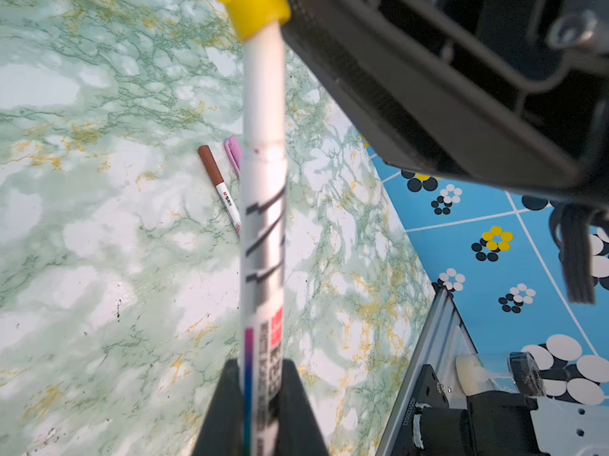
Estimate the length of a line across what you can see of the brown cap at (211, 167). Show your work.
Real span ≈ 4.1 cm
Opposite edges: (201, 145), (218, 183)
Apparent span = √((218 − 201)² + (183 − 145)²) = 42 px
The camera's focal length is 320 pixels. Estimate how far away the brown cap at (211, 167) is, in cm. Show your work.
Distance from the camera = focal length × real span ÷ apparent span = 320 × 4.1 ÷ 42 = 31.2 cm
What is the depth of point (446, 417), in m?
0.405
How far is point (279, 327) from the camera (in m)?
0.073
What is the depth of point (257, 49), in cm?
6.1
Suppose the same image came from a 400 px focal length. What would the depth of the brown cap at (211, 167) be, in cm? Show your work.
Distance from the camera = focal length × real span ÷ apparent span = 400 × 4.1 ÷ 42 = 39.0 cm
